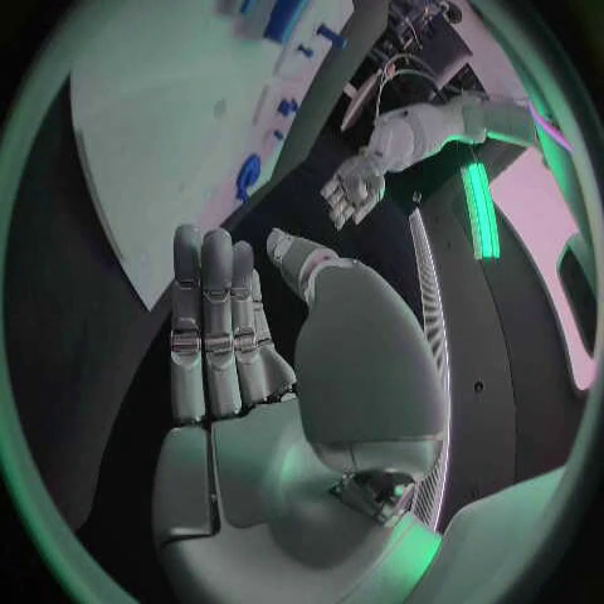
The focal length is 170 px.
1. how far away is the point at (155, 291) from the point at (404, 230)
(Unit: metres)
Around 2.72 m
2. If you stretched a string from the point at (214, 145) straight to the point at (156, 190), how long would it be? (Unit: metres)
Around 0.09 m
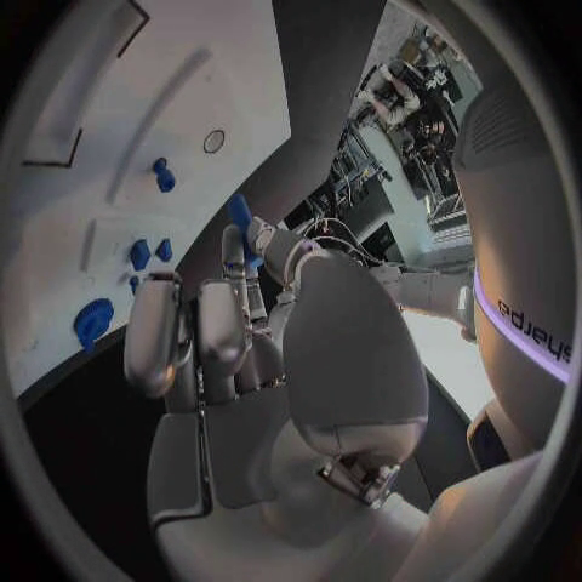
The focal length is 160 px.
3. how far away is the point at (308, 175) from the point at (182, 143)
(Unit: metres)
Around 0.39 m
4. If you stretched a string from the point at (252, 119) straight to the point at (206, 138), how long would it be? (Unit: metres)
Around 0.05 m
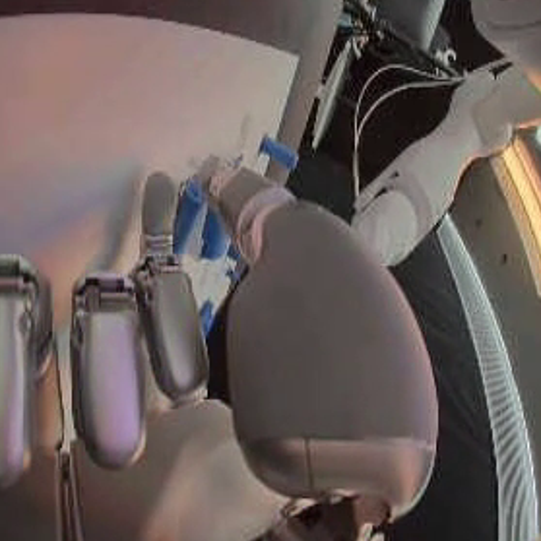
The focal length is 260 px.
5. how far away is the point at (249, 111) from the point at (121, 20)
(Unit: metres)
Around 0.17 m
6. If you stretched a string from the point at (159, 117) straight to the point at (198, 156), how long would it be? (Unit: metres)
Around 0.06 m
